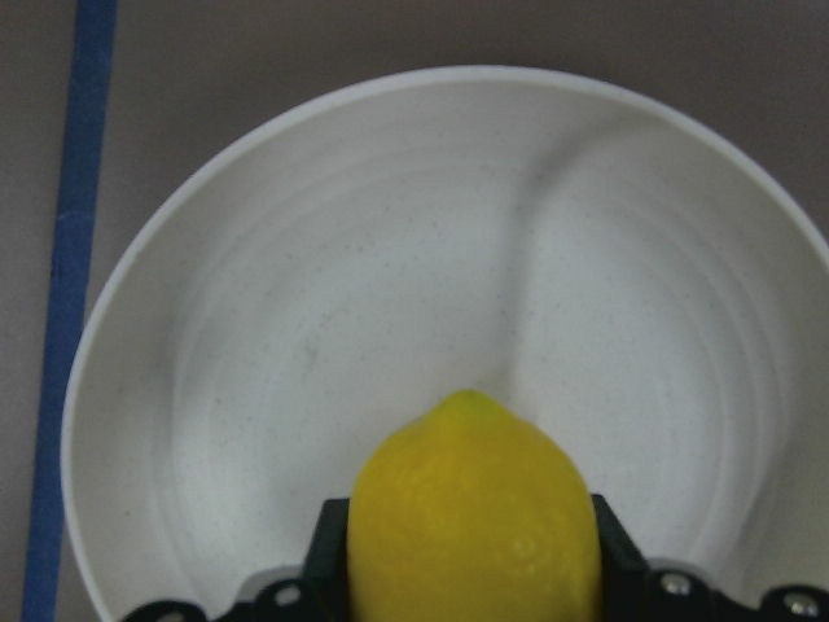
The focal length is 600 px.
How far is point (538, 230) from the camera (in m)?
0.155
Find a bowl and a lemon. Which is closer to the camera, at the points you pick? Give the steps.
Bowl: pixel (536, 239), depth: about 15.6 cm
Lemon: pixel (473, 518), depth: about 11.9 cm
Depths: 11.9 < 15.6
Answer: lemon
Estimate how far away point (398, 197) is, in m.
0.151
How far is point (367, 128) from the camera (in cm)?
13.6
